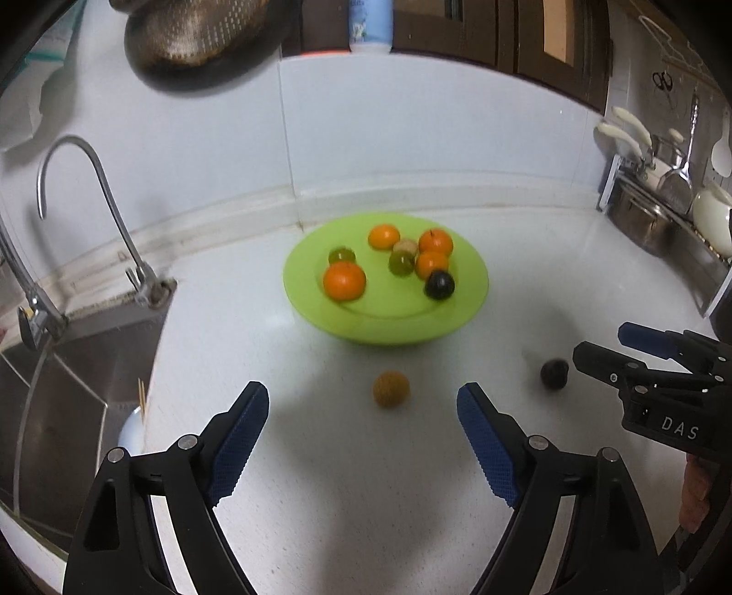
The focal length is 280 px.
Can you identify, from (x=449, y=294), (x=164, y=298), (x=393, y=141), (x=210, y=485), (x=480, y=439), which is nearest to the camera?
(x=210, y=485)

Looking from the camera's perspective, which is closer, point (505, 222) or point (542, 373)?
point (542, 373)

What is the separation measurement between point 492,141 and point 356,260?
316 millimetres

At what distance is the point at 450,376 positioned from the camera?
22.1cm

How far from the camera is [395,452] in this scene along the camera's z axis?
7.05 inches

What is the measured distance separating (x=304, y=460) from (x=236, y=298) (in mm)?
195

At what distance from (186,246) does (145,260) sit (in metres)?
0.08

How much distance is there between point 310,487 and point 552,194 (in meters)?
0.63

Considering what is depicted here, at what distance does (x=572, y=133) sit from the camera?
14.21 inches

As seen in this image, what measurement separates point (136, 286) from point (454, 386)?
0.37 meters

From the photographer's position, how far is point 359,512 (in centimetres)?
14.9

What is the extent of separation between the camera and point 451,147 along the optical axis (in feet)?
1.21

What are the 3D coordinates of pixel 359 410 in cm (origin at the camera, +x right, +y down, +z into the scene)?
(-0.3, 7.5, 20.3)

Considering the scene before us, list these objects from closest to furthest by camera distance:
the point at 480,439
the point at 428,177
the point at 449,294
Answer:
1. the point at 480,439
2. the point at 449,294
3. the point at 428,177

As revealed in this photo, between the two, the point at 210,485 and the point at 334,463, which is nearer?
the point at 210,485

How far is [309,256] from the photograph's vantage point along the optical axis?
0.31 m

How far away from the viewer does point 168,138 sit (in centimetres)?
25.1

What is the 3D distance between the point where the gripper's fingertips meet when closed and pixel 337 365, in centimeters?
10.4

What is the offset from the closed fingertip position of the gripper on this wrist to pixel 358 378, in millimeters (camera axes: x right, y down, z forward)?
(-3, 20, 92)

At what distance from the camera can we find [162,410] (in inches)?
7.66

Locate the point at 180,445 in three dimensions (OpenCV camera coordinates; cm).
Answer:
(-5.6, 4.1, 6.6)

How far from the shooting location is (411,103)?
30.7 cm

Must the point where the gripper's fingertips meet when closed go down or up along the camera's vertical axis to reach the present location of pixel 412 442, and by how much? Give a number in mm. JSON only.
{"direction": "down", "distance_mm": 59}

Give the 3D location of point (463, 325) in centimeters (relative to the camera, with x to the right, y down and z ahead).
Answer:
(9.7, 1.4, 25.8)

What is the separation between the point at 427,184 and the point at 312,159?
17.9 centimetres

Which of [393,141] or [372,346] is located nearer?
[372,346]

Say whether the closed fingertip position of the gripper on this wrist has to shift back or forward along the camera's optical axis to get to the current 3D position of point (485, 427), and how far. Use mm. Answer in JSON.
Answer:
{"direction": "back", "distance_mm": 48}
